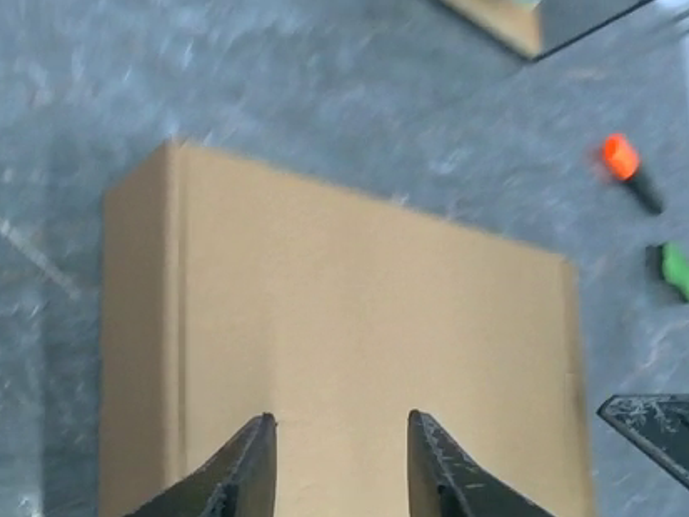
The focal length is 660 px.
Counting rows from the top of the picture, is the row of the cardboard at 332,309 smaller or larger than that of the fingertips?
The row number is smaller for the cardboard at 332,309.

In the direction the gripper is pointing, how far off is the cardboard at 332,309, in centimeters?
About 9.5 centimeters, forward only.

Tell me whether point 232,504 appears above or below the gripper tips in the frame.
Point 232,504 appears below the gripper tips in the frame.

